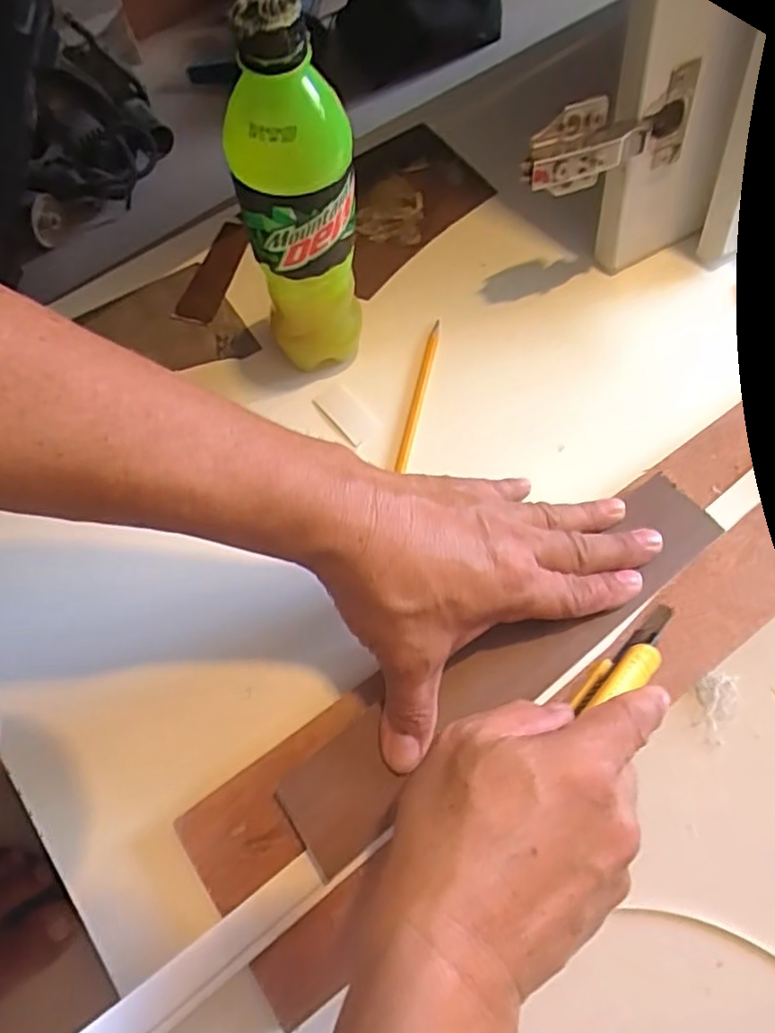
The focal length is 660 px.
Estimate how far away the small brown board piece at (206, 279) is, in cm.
50.3
